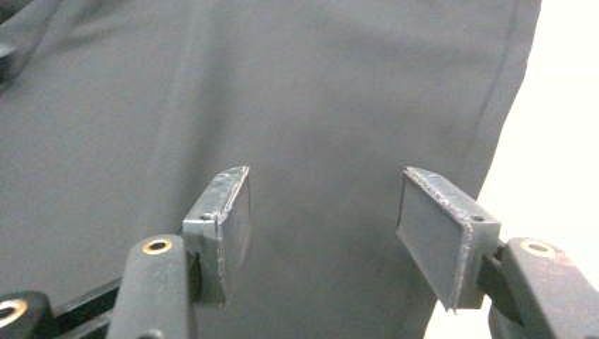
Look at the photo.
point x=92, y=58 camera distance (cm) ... 18.5
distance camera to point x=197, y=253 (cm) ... 6.9
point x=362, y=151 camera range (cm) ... 15.6
